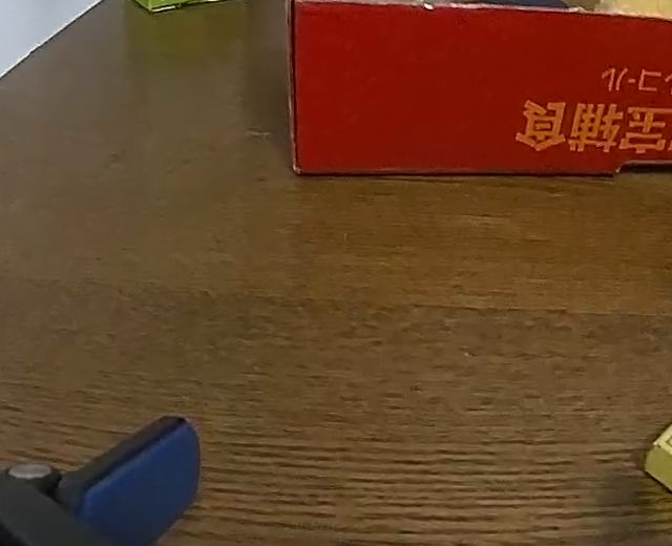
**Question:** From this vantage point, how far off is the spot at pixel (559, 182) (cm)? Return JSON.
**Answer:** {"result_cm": 29.9}

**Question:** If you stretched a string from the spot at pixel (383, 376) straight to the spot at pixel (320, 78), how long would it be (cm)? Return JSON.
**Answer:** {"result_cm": 11.9}

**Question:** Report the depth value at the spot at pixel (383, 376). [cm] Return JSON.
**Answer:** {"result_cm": 21.4}

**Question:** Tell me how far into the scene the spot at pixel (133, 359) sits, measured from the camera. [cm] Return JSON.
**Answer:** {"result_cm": 22.0}

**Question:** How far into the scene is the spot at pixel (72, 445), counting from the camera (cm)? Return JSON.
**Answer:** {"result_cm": 19.3}

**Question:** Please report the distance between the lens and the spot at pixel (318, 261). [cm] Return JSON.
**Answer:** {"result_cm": 25.8}

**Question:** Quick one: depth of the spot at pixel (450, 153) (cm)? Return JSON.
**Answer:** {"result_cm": 29.6}

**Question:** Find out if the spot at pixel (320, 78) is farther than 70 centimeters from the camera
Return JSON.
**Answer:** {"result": false}

